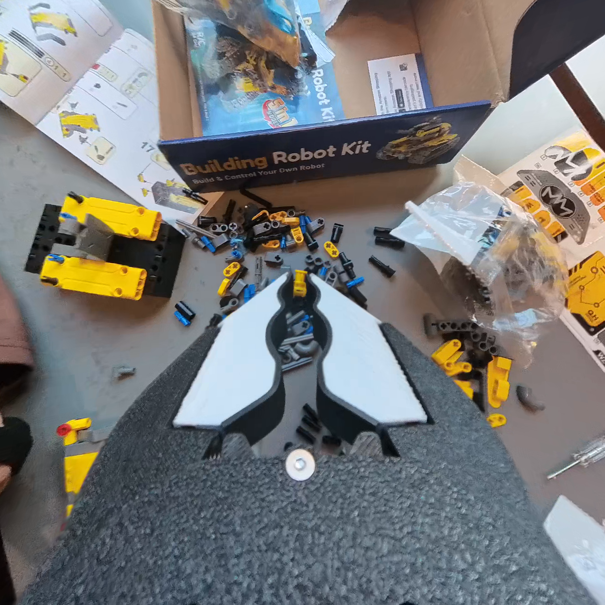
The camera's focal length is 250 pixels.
Q: What's the as-the-crow-flies distance from the spot at x=42, y=181 to the spot at x=211, y=559 (inches)? Leave out the unit.
A: 13.0
Q: distance the spot at x=303, y=287 and the spot at x=109, y=573
Use inches. Leave out the unit.
A: 4.8
Q: What's the depth of the spot at x=287, y=422 in this frame (inches)? Leave out the unit.
A: 7.9
Q: How far away from the viewer does the spot at x=211, y=559 sit (inches)? Leave out the unit.
A: 1.6
Q: Which of the spot at x=42, y=181 and the spot at x=303, y=287 is the camera farther from?
A: spot at x=42, y=181
